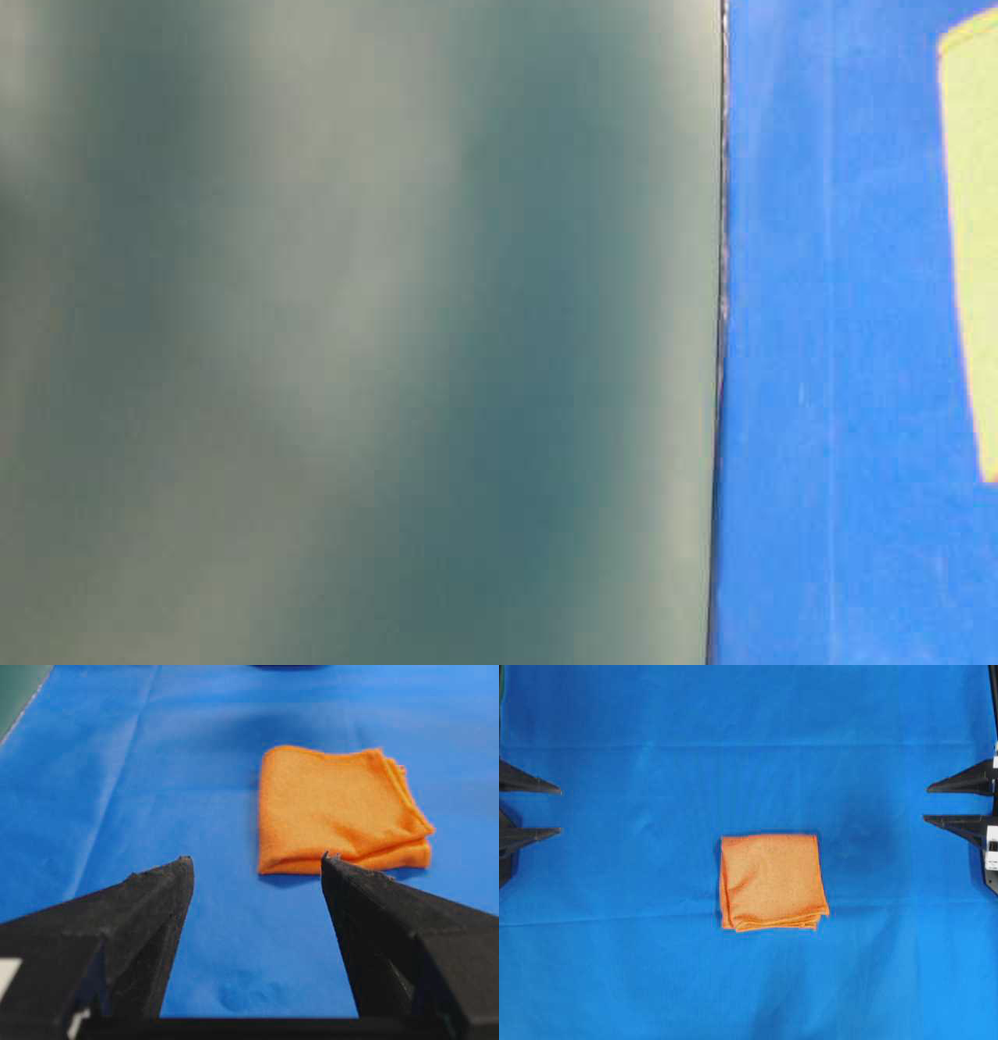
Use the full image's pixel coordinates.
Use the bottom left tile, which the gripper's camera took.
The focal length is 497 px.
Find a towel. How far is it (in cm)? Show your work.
Pixel: (339, 810)
Endpoints: (258, 810), (418, 810)
Size in pixels = 418 - 258 = 160 px
True size ≈ 14.2 cm
Distance = focal length × true size / size in pixels = 497 × 14.2 / 160 = 44.1 cm
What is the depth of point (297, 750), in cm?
51.6
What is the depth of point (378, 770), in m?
0.496
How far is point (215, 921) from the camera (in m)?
0.400
